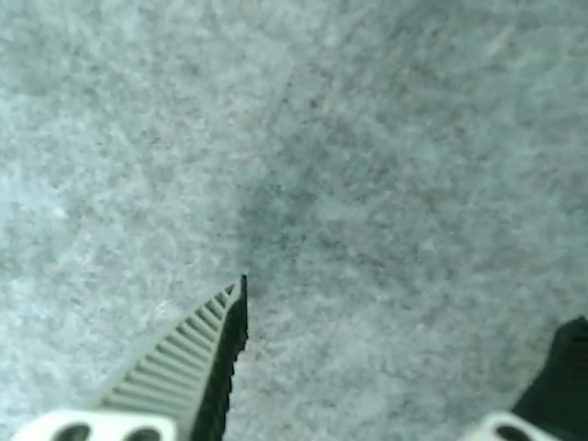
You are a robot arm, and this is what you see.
### At what distance from the camera does the point at 215,206 appear? Answer in a sentence.
In this image, the depth of the point at 215,206 is roughly 12.1 cm.

### Would you say the point at 415,412 sits under 20 cm away from the camera? (yes/no)
yes

### Say the depth of the point at 401,192. Answer in a sentence.
The image puts the point at 401,192 at a depth of 11.9 cm.

### Work out how far the point at 97,238 is from the camera's viewpoint. Answer in a sentence.
The distance between the lens and the point at 97,238 is 12.4 cm.

### From the camera, how far is the point at 265,180? Answer in a sentence.
The image puts the point at 265,180 at a depth of 11.8 cm.

